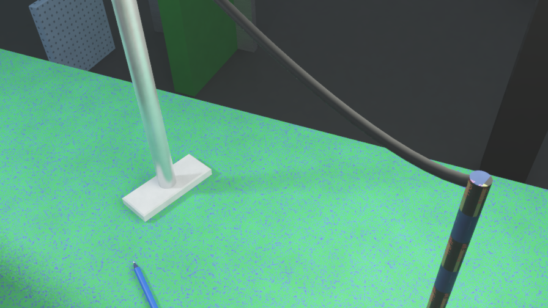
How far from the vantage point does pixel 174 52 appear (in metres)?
2.067

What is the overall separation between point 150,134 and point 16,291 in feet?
0.842

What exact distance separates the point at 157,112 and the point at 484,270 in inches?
18.14

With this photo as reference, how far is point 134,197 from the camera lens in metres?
0.743

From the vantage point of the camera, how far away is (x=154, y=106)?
2.152ft

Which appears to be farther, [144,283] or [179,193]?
[179,193]

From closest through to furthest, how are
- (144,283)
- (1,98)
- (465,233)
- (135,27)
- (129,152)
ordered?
(465,233) < (135,27) < (144,283) < (129,152) < (1,98)

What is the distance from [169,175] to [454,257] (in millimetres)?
447

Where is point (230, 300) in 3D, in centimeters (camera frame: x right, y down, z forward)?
(-5.3, 17.9, 63.4)

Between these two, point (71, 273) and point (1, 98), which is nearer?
point (71, 273)

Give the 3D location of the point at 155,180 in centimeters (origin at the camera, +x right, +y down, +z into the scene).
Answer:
(-17.6, 3.9, 76.7)

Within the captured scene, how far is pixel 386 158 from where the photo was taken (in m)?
0.810

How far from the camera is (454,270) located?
1.352 feet

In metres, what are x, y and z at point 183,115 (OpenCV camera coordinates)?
(-0.157, -0.066, 0.902)

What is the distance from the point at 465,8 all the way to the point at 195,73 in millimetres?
1483

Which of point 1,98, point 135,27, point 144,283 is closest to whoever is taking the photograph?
point 135,27

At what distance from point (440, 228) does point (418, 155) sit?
36.1cm

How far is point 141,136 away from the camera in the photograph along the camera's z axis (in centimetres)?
86.4

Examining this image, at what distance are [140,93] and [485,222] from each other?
1.608 feet

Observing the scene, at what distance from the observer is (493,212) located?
0.724m

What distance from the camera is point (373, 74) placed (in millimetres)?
2275

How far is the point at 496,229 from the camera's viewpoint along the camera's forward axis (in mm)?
703

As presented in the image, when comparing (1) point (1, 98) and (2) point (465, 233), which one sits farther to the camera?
(1) point (1, 98)
